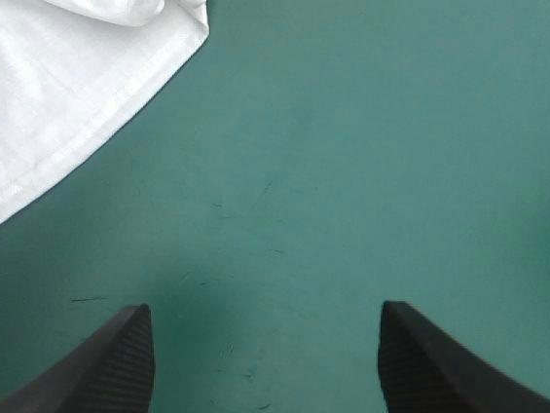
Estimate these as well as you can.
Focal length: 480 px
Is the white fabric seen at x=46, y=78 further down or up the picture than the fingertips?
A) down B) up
B
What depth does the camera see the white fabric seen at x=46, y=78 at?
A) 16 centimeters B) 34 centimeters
B
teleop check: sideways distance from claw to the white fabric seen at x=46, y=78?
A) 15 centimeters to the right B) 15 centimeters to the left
B
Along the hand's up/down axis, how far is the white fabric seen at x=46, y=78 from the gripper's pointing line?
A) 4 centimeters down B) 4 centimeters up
B
